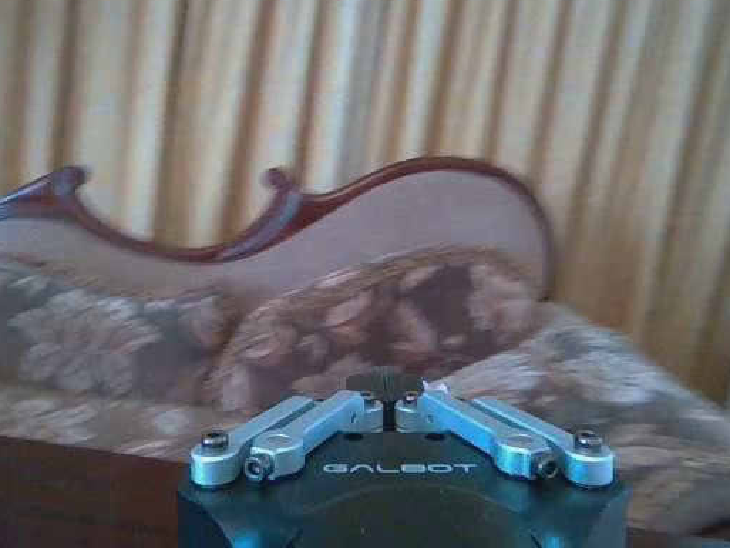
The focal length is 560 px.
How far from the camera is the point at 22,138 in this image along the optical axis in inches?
78.04

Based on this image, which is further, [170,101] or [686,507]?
[170,101]

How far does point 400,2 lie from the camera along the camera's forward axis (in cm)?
194.0

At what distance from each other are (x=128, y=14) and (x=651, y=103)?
1.922 m

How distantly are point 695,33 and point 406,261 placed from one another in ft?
4.978

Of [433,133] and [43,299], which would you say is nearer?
[43,299]

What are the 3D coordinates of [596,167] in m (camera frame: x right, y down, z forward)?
(0.866, -0.400, 2.078)

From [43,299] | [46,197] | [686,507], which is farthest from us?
[46,197]

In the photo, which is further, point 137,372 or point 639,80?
point 639,80

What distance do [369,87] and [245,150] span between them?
0.503m

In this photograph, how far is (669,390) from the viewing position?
98.0 cm

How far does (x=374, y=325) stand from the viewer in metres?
1.296

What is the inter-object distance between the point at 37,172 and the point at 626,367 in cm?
200.0

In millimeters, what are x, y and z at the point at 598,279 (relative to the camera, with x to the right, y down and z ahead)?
(914, 21, 2196)

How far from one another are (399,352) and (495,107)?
1160 millimetres

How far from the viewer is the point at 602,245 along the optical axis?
85.20 inches

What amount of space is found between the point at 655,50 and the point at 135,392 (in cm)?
206.0

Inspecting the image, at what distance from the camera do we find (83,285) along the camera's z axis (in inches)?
53.01

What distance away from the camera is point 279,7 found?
1.918 m

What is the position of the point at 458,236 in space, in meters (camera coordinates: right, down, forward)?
(0.247, -0.099, 1.473)

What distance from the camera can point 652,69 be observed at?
202.7 centimetres

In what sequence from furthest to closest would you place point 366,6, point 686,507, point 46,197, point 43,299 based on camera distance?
point 366,6, point 46,197, point 43,299, point 686,507

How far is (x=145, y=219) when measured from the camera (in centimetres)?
200.5
